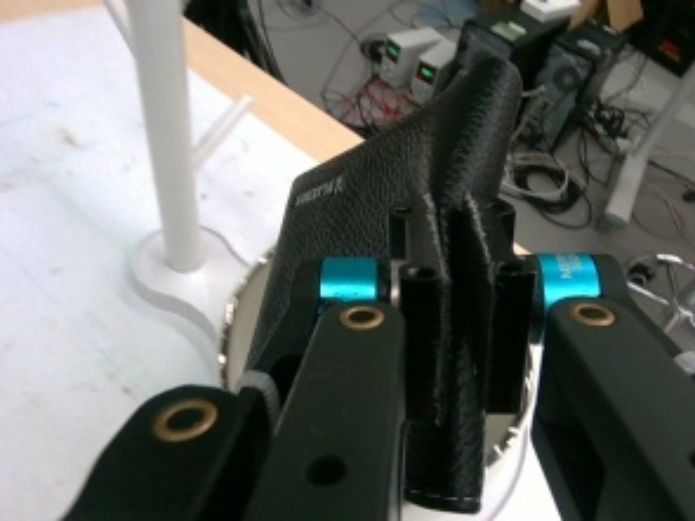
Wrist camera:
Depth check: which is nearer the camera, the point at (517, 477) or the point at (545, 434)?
point at (545, 434)
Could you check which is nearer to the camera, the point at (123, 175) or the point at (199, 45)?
point at (123, 175)
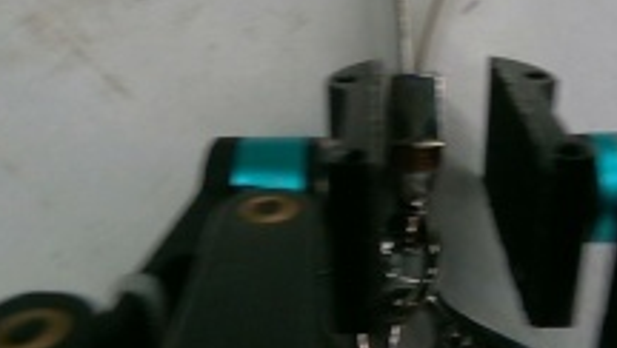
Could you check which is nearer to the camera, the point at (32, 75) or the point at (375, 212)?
point at (375, 212)
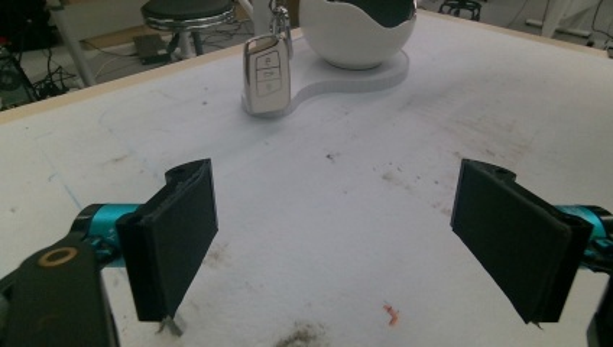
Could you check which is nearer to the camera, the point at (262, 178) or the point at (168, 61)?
point at (262, 178)
